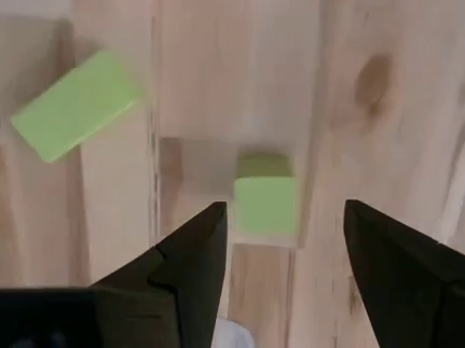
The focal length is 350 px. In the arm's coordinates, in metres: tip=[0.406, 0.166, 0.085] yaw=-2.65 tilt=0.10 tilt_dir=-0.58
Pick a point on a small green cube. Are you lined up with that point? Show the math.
Small green cube: at (267, 203)
Where the gripper would land: (284, 145)
Offset right in the picture ~ -0.009 m
Offset up in the picture ~ -0.021 m
Picture right, in the arm's axes = (cos(yaw), sin(yaw)) = (cos(-2.65), sin(-2.65)) = (-0.882, -0.472)
Picture up, in the arm's axes = (-sin(yaw), cos(yaw)) = (0.472, -0.882)
Move = offset right * picture right + offset up * picture up = -0.009 * (-0.882, -0.472) + (-0.021) * (0.472, -0.882) = (-0.002, 0.023) m
New position = tip + move = (0.406, 0.166) + (-0.002, 0.023) = (0.404, 0.189) m
Length of the move = sqrt((-0.002)**2 + 0.023**2) = 0.023 m
Lined up (within 0.02 m)? 0.023 >= 0.02, so no
